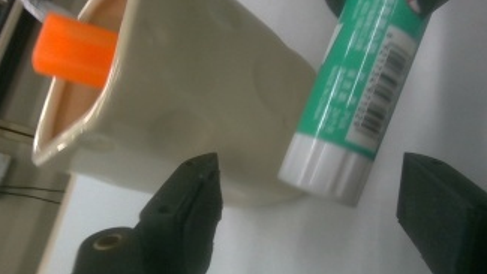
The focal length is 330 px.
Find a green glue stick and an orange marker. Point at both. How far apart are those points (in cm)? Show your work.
Green glue stick: pixel (378, 32), depth ≈ 8.7 cm
Orange marker: pixel (74, 50), depth ≈ 12.5 cm
Gap in the image plane ≈ 10.7 cm
Depth gap = 12.5 - 8.7 = 3.8 cm
Straight-line distance = sqrt(gap in the image plane^2 + depth gap^2) = sqrt(10.7^2 + 3.8^2) = 11.4 cm
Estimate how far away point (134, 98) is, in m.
0.095
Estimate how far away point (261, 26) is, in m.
0.148
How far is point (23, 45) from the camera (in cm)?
121.8
